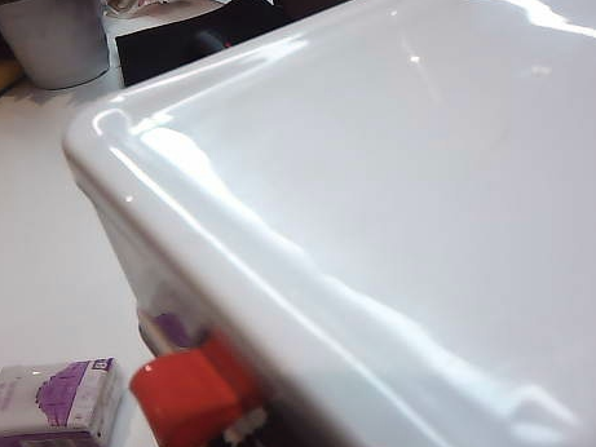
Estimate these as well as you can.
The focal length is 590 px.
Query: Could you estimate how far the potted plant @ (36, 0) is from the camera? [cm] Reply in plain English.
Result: It's about 77 cm away.
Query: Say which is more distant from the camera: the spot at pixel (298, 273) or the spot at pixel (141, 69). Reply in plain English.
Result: The spot at pixel (141, 69) is further.
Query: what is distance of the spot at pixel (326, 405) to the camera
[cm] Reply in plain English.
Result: About 7 cm from the camera.
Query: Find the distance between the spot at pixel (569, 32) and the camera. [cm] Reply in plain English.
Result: It's roughly 14 cm from the lens.
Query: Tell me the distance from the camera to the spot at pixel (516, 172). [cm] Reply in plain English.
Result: About 10 cm.
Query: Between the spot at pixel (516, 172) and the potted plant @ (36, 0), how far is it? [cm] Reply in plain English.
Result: Somewhere around 82 cm.
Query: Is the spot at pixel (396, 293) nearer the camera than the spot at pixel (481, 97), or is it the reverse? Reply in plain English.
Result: The spot at pixel (396, 293).
